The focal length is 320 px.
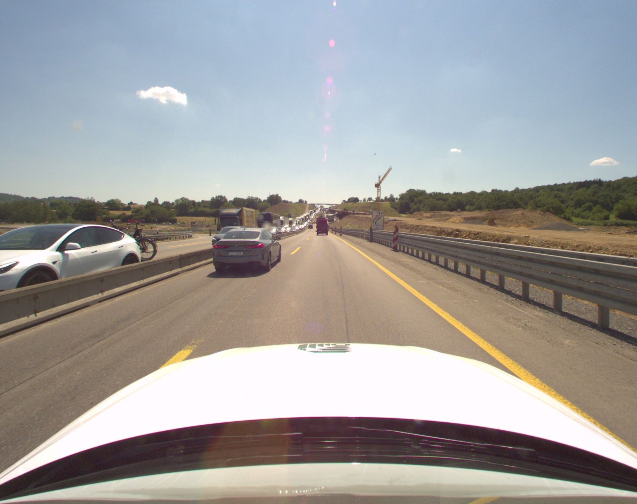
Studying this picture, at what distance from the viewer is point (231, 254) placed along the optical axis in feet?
29.9

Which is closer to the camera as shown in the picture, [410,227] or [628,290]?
[628,290]

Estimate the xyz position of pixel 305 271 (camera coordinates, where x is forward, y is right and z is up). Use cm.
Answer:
(1053, -42, -59)

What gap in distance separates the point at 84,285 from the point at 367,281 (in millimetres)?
6213

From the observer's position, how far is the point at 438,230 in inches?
1420

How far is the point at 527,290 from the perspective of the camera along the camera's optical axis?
6.96 m

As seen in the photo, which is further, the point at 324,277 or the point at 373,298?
the point at 324,277

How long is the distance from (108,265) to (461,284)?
891 centimetres

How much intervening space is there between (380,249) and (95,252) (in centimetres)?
1482

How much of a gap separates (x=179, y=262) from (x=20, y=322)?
18.2ft

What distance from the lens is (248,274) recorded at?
32.8 ft

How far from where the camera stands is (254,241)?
952cm

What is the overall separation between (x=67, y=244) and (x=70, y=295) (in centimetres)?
175

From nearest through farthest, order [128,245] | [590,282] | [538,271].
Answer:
[590,282] < [538,271] < [128,245]

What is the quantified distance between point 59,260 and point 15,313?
84.5 inches

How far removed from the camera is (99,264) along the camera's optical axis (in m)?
7.85

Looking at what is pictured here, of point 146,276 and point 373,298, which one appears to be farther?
point 146,276

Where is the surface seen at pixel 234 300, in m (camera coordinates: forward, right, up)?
(6.59, -1.67, -0.95)

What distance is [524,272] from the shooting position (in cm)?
689

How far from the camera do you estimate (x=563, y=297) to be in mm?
7047

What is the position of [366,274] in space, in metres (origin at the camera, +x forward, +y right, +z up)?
(9.71, 1.44, -0.65)

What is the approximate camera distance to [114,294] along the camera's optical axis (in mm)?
6940

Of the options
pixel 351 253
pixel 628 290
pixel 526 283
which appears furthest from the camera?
pixel 351 253
